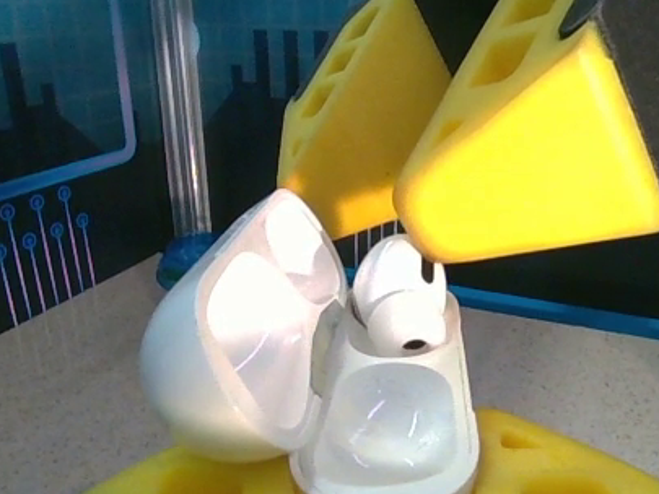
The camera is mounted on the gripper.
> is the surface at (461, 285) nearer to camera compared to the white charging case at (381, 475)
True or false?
False.
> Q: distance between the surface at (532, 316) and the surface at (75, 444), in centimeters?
48.5 cm.
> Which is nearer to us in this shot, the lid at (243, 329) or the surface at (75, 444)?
The lid at (243, 329).
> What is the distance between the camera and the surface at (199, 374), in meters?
0.070 m.
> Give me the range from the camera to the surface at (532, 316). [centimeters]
72.3 cm.
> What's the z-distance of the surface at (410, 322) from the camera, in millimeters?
84 mm.
